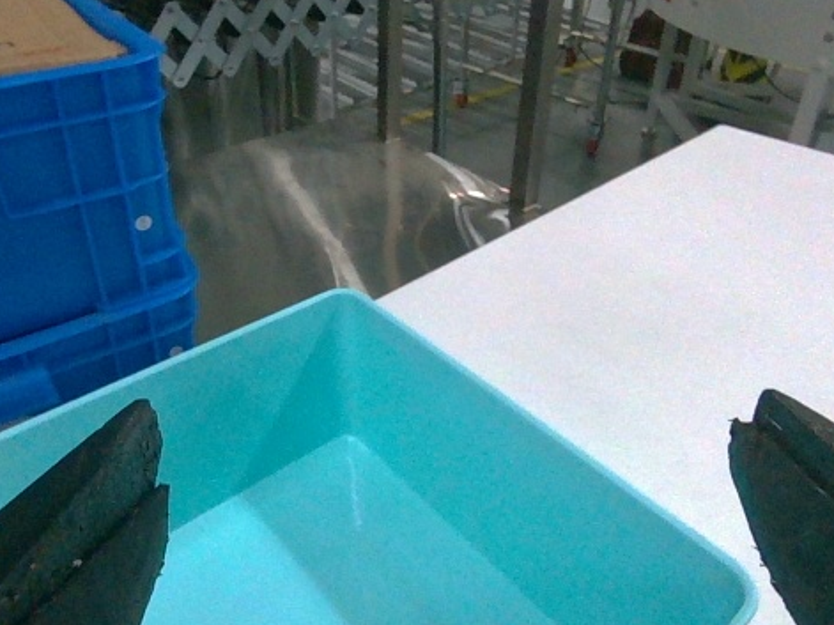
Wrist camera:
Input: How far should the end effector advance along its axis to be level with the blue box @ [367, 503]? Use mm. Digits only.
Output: 185
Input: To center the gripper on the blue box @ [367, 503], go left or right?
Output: left
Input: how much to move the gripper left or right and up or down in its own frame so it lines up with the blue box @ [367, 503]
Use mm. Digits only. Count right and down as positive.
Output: (-22, 242)
